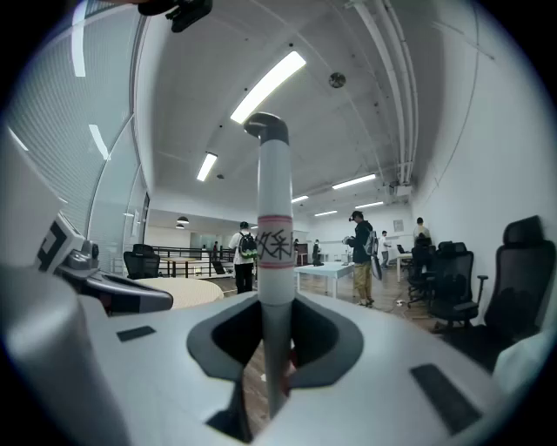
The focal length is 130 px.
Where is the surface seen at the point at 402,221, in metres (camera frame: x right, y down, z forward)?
(5.477, -0.236, 4.600)

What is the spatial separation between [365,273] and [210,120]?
4281 mm

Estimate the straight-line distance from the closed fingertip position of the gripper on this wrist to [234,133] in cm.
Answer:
345.6

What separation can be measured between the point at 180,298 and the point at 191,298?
0.254 feet

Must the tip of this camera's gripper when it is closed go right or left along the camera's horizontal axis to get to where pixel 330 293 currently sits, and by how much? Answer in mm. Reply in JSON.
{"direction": "right", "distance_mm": 1238}

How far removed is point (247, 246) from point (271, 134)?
2.38 meters

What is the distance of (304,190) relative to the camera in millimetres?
5374

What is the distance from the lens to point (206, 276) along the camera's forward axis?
3983 mm

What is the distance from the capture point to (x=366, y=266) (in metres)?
2.04

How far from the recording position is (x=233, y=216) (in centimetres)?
494.0

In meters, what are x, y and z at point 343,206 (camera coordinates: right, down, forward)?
(3.144, -0.993, 6.089)

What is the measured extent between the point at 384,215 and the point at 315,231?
348.9 cm

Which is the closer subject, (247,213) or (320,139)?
(320,139)

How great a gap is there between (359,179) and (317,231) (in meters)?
4.02

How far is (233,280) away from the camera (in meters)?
4.11

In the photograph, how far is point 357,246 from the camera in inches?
84.77

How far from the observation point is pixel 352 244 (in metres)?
2.23

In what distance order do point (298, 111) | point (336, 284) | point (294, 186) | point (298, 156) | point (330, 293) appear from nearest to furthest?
point (336, 284), point (298, 111), point (330, 293), point (298, 156), point (294, 186)

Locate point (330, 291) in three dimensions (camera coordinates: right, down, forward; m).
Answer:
(1.280, 1.634, 3.020)

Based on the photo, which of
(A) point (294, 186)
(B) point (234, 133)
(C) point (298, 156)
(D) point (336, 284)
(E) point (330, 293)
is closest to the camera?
(D) point (336, 284)

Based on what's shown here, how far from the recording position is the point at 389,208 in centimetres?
501.4

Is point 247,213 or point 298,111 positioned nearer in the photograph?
point 298,111

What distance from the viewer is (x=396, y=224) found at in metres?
4.79

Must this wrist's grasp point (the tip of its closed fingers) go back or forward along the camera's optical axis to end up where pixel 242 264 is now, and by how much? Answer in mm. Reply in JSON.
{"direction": "forward", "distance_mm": 2331}

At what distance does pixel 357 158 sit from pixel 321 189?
2012 millimetres

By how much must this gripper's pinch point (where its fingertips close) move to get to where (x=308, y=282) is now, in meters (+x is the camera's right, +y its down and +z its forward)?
(0.935, 1.749, 3.904)

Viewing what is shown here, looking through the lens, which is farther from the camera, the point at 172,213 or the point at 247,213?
the point at 247,213
